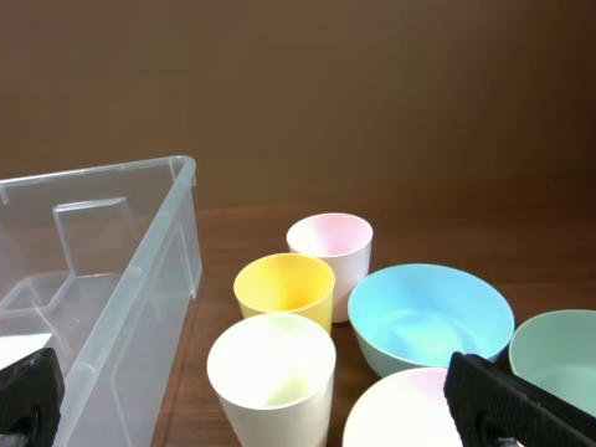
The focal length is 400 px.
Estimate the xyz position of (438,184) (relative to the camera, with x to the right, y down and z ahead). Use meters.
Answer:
(0.211, -0.059, 0.625)

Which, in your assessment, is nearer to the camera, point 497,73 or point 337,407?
point 337,407

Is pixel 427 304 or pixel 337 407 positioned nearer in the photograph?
pixel 337 407

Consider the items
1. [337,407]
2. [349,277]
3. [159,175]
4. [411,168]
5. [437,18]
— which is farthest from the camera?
[411,168]

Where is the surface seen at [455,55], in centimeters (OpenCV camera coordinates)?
(20.3, -21.9, 53.8)

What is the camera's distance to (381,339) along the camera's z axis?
354 millimetres

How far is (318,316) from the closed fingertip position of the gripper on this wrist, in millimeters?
205

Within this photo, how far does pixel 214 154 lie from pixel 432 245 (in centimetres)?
32.7

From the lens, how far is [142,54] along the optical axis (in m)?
0.520

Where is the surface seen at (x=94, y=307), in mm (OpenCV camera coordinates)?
(-224, 93, 427)

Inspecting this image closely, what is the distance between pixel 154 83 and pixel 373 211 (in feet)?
1.149

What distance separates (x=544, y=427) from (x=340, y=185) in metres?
0.561

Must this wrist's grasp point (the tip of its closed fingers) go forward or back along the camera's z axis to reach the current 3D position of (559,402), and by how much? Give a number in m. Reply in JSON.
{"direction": "back", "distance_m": 0.022}

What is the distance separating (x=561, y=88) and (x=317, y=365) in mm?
530

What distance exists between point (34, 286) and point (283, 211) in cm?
34.6

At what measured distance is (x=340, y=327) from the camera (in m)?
0.374

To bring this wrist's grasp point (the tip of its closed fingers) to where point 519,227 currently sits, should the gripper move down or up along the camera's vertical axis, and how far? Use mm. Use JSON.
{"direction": "up", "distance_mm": 29}

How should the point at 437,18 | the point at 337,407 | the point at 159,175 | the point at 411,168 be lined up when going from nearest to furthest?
1. the point at 337,407
2. the point at 159,175
3. the point at 437,18
4. the point at 411,168

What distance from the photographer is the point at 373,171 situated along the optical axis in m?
0.613

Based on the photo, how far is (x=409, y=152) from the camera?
1.968ft

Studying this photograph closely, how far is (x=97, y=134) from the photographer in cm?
57.1

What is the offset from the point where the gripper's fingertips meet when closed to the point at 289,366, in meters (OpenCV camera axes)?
(0.002, 0.064, 0.184)

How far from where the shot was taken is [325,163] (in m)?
0.604

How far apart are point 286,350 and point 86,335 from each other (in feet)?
0.772

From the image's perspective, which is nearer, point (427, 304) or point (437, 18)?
point (427, 304)

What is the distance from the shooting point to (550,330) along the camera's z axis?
11.94 inches

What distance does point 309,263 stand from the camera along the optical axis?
0.327m
